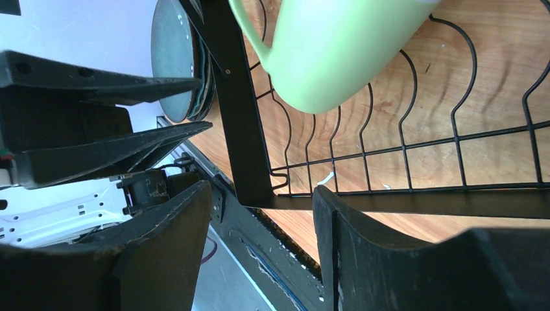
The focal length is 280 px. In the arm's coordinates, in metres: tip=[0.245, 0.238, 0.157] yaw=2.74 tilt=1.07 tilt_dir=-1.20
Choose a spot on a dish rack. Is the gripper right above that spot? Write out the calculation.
Dish rack: pixel (518, 199)
Going straight down, the gripper lands at: (398, 154)
Gap right in the image ≈ 0.083 m
Gap up in the image ≈ -0.011 m
Image right, in the arm's axes = (cos(yaw), sin(yaw)) = (cos(2.74), sin(2.74)) = (-0.920, 0.391)
Image up, in the arm's axes = (-sin(yaw), cos(yaw)) = (-0.391, -0.920)
Move = gap right × image right + gap up × image up = 0.083 × (-0.920, 0.391) + (-0.011) × (-0.391, -0.920) = (-0.072, 0.043) m
New position = tip + move = (0.245, 0.238) + (-0.072, 0.043) = (0.173, 0.281) m
Length of the move = √((-0.072)² + 0.043²) = 0.084 m
Lined up (within 0.02 m)? 0.084 ≥ 0.02, so no
